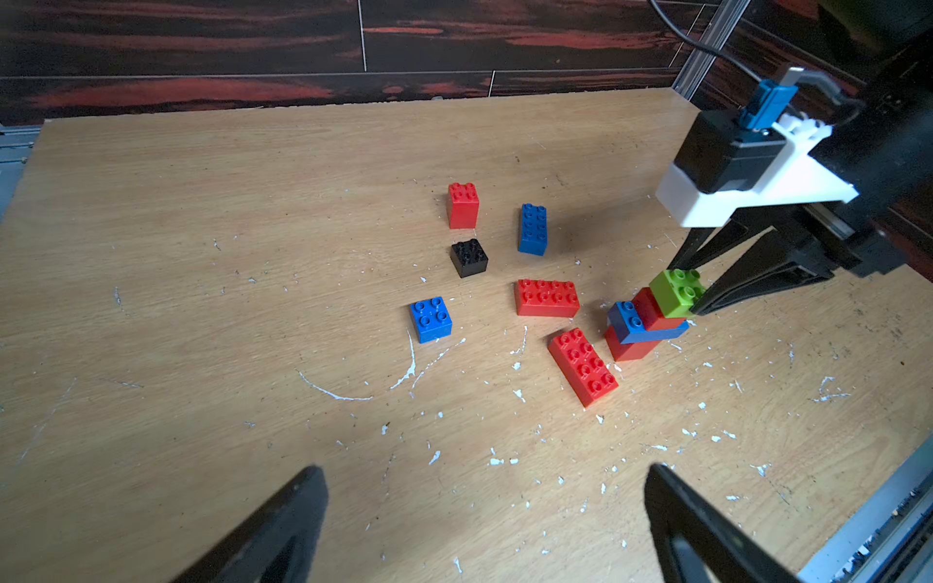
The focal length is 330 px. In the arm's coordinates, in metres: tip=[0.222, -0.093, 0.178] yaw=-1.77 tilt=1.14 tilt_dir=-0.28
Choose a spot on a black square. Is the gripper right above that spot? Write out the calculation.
Black square: at (468, 257)
Going straight down, the gripper lands at: (436, 531)
Error right in the picture: about 0.016 m
Error up in the picture: about 0.227 m
Picture right, in the arm's axes = (cos(yaw), sin(yaw)) = (cos(-1.77), sin(-1.77)) = (-0.198, -0.980)
Picture up, in the arm's axes = (-sin(yaw), cos(yaw)) = (0.980, -0.198)
Move = error right * picture right + error up * picture up = 0.016 * (-0.198, -0.980) + 0.227 * (0.980, -0.198) = (0.219, -0.061) m
Target = tip + move = (0.222, -0.093) + (0.219, -0.061) = (0.441, -0.154) m
Distance to move = sqrt(0.219^2 + (-0.061)^2) = 0.227 m
Lined up (within 0.02 m)? 0.227 >= 0.02, so no
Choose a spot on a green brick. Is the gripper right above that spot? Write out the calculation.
Green brick: at (676, 292)
Going straight down, the gripper lands at: (436, 531)
Error right in the picture: about 0.167 m
Error up in the picture: about 0.136 m
Picture right, in the arm's axes = (cos(yaw), sin(yaw)) = (cos(-1.77), sin(-1.77)) = (-0.198, -0.980)
Picture up, in the arm's axes = (-sin(yaw), cos(yaw)) = (0.980, -0.198)
Move = error right * picture right + error up * picture up = 0.167 * (-0.198, -0.980) + 0.136 * (0.980, -0.198) = (0.100, -0.191) m
Target = tip + move = (0.222, -0.093) + (0.100, -0.191) = (0.322, -0.284) m
Distance to move = sqrt(0.100^2 + (-0.191)^2) = 0.216 m
Lined up (within 0.02 m)? 0.216 >= 0.02, so no
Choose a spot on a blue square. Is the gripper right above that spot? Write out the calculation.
Blue square: at (430, 319)
Going straight down, the gripper lands at: (436, 531)
Error right in the picture: about -0.017 m
Error up in the picture: about 0.150 m
Picture right, in the arm's axes = (cos(yaw), sin(yaw)) = (cos(-1.77), sin(-1.77)) = (-0.198, -0.980)
Picture up, in the arm's axes = (-sin(yaw), cos(yaw)) = (0.980, -0.198)
Move = error right * picture right + error up * picture up = -0.017 * (-0.198, -0.980) + 0.150 * (0.980, -0.198) = (0.150, -0.013) m
Target = tip + move = (0.222, -0.093) + (0.150, -0.013) = (0.372, -0.106) m
Distance to move = sqrt(0.150^2 + (-0.013)^2) = 0.151 m
Lined up (within 0.02 m)? 0.151 >= 0.02, so no
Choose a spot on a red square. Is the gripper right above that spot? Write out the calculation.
Red square: at (463, 206)
Going straight down, the gripper lands at: (436, 531)
Error right in the picture: about 0.008 m
Error up in the picture: about 0.286 m
Picture right, in the arm's axes = (cos(yaw), sin(yaw)) = (cos(-1.77), sin(-1.77)) = (-0.198, -0.980)
Picture up, in the arm's axes = (-sin(yaw), cos(yaw)) = (0.980, -0.198)
Move = error right * picture right + error up * picture up = 0.008 * (-0.198, -0.980) + 0.286 * (0.980, -0.198) = (0.279, -0.064) m
Target = tip + move = (0.222, -0.093) + (0.279, -0.064) = (0.501, -0.157) m
Distance to move = sqrt(0.279^2 + (-0.064)^2) = 0.286 m
Lined up (within 0.02 m)? 0.286 >= 0.02, so no
